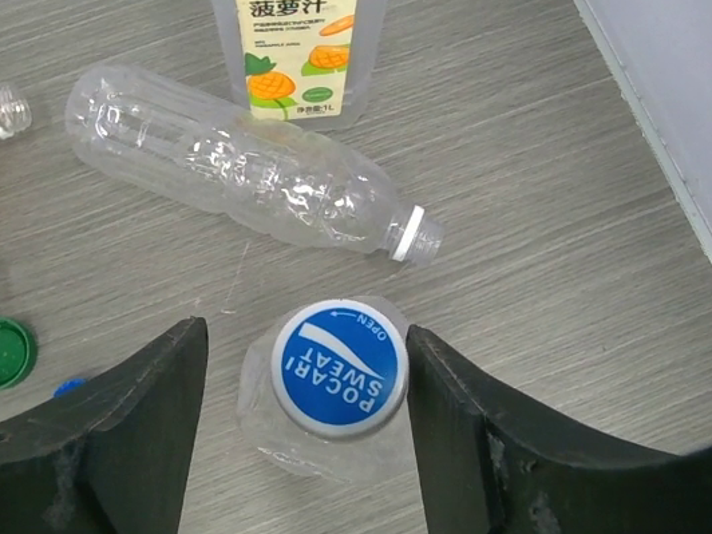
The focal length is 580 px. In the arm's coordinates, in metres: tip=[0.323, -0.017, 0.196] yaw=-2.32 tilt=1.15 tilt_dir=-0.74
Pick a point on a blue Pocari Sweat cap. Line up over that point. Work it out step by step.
Blue Pocari Sweat cap: pixel (339, 367)
Going straight down, the gripper lands at: (301, 338)
Gap right in the picture ~ 0.009 m
Gap up in the picture ~ -0.011 m
Picture right, in the arm's axes = (cos(yaw), sin(yaw)) = (cos(-2.32), sin(-2.32)) = (-0.681, -0.732)
Picture up, in the arm's axes = (-sin(yaw), cos(yaw)) = (0.732, -0.681)
Move = gap right * picture right + gap up * picture up = 0.009 * (-0.681, -0.732) + (-0.011) * (0.732, -0.681) = (-0.014, 0.001) m
New position = tip + move = (0.323, -0.017) + (-0.014, 0.001) = (0.309, -0.016) m
Length of the move = sqrt((-0.014)**2 + 0.001**2) = 0.014 m
Lined up already (within 0.02 m)? 0.014 < 0.02, so yes
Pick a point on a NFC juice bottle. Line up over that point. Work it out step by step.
NFC juice bottle: pixel (299, 31)
Going straight down, the gripper lands at: (301, 338)
Gap right in the picture ~ -0.006 m
Gap up in the picture ~ 0.146 m
Picture right, in the arm's axes = (cos(yaw), sin(yaw)) = (cos(-2.32), sin(-2.32)) = (-0.681, -0.732)
Picture up, in the arm's axes = (-sin(yaw), cos(yaw)) = (0.732, -0.681)
Move = gap right * picture right + gap up * picture up = -0.006 * (-0.681, -0.732) + 0.146 * (0.732, -0.681) = (0.111, -0.095) m
New position = tip + move = (0.323, -0.017) + (0.111, -0.095) = (0.434, -0.112) m
Length of the move = sqrt(0.111**2 + (-0.095)**2) = 0.146 m
Lined up already (within 0.02 m)? 0.146 >= 0.02, so no
